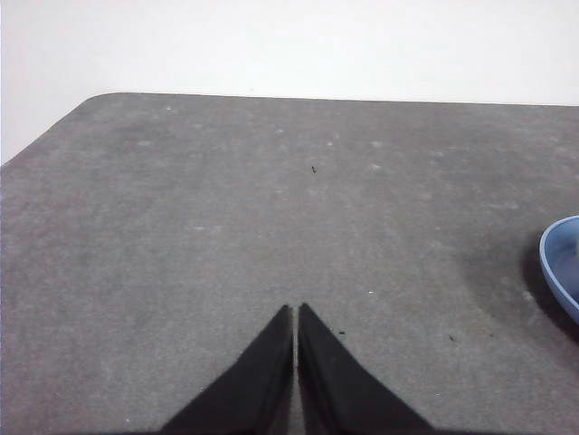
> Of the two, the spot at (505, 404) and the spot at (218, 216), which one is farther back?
The spot at (218, 216).
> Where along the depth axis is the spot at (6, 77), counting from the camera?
0.651 m.
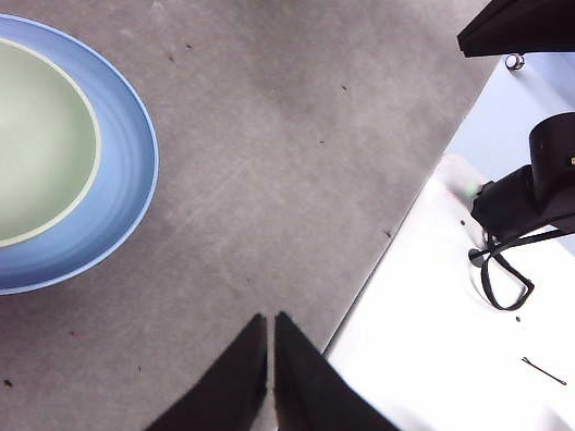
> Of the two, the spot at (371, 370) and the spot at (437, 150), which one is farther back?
The spot at (437, 150).
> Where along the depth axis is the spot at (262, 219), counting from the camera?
0.408 m.
